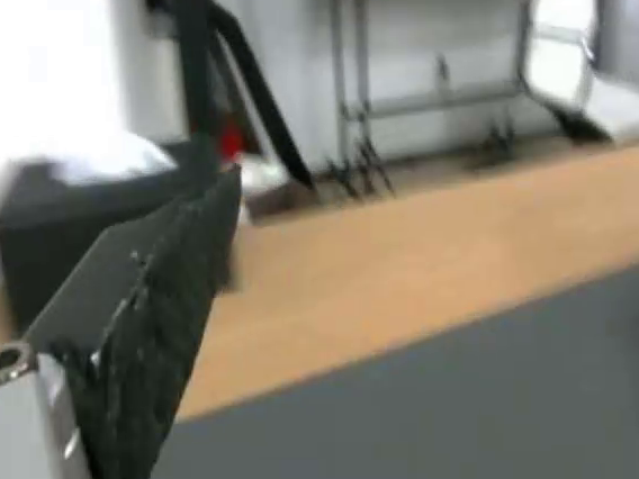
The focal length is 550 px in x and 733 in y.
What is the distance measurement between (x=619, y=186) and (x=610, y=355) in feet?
1.10

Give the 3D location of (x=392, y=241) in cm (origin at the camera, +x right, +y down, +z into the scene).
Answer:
(8.7, 0.1, 64.2)

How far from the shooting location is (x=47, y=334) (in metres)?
0.09

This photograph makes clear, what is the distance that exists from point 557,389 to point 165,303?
0.40 m

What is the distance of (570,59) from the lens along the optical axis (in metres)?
2.18

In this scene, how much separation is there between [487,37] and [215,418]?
311.9 cm

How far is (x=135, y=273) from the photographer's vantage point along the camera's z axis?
3.79 inches

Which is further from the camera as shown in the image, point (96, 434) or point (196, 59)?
point (196, 59)

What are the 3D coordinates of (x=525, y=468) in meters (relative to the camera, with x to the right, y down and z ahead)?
(0.144, 0.120, 0.370)

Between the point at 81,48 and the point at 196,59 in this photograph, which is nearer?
the point at 81,48

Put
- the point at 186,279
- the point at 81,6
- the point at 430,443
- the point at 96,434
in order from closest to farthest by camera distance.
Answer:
the point at 96,434 < the point at 186,279 < the point at 430,443 < the point at 81,6

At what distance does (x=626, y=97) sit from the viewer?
2.34 m

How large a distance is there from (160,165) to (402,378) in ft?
0.97

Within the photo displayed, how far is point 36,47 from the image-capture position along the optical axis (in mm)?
598

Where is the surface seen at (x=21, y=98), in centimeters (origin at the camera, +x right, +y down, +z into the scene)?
(-30.2, -11.0, 60.9)

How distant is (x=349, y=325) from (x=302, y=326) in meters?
0.04

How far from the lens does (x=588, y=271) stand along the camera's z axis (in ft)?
1.81

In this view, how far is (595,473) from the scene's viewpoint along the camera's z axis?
1.170ft

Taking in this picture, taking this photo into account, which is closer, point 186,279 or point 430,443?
point 186,279

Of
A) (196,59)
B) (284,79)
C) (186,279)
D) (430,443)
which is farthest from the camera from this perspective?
(284,79)

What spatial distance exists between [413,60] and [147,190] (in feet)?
8.98

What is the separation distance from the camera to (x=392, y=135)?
316.2cm

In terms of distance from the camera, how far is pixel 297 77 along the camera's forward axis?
2905mm
